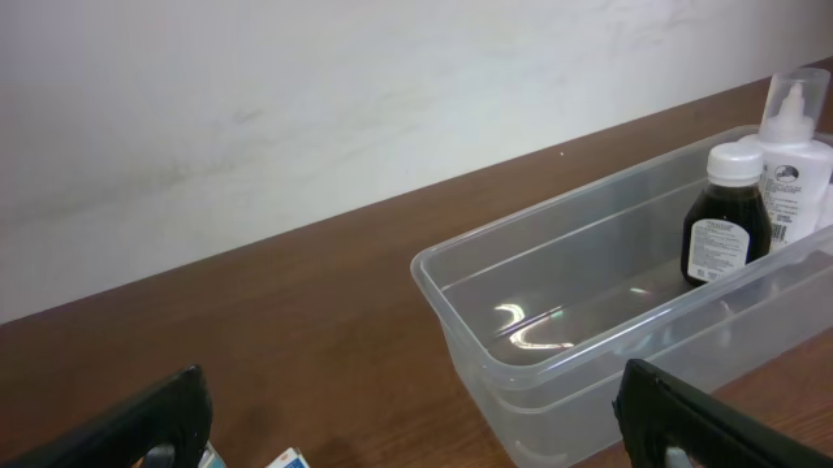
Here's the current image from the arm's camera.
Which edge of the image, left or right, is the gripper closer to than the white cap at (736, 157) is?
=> left
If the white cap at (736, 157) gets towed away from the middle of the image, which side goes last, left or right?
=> left
